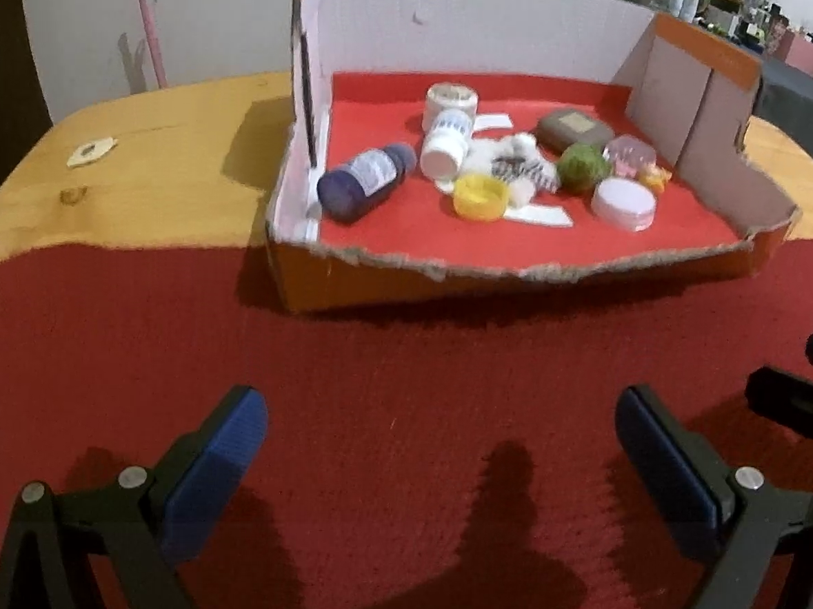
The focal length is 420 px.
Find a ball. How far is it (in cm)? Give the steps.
Pixel: (585, 167)
Edge pixels: (563, 151), (596, 184)
Apparent size = sqrt((596 - 563)^2 + (184 - 151)^2) = 47 px
Actual size: about 2.8 cm
Distance = focal length * actual size / apparent size = 420 * 2.8 / 47 = 25.0 cm
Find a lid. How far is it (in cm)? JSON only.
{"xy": [624, 203], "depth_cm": 22.5}
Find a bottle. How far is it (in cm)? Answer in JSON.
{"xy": [364, 182], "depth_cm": 20.0}
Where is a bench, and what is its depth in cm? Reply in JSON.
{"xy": [150, 162], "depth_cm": 25.8}
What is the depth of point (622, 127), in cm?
32.4
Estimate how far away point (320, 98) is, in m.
0.274
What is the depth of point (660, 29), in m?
0.278
